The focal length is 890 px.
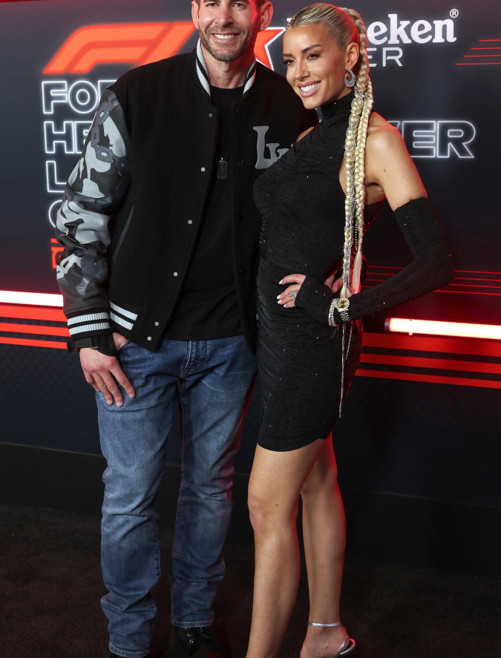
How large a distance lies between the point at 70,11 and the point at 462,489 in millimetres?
2089

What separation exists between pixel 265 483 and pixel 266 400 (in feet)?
0.61

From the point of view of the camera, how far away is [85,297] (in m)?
2.07

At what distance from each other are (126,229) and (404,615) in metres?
1.42

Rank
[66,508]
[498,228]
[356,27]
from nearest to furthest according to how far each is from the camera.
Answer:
[356,27]
[498,228]
[66,508]

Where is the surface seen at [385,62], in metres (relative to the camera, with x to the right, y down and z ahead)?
(0.41, -0.81, 2.73)

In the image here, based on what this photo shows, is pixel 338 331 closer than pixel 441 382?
Yes

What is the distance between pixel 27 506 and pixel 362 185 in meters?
2.15

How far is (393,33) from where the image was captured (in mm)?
2708

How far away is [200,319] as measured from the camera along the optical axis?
2.10 metres

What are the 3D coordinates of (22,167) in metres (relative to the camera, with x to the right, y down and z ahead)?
(-0.83, -0.59, 3.23)

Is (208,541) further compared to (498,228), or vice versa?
(498,228)

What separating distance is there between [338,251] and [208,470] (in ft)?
2.29

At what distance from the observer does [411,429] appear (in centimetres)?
291

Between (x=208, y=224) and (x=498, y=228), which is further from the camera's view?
(x=498, y=228)

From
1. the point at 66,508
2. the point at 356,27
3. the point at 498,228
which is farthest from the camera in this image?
the point at 66,508

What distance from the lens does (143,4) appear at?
2.98 metres

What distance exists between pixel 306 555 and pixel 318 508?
126mm

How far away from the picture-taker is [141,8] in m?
2.98

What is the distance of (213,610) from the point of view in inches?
101

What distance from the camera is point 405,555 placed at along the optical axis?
116 inches

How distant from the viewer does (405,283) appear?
180 cm

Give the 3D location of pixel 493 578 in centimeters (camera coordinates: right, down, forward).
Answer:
(79, 80, 287)
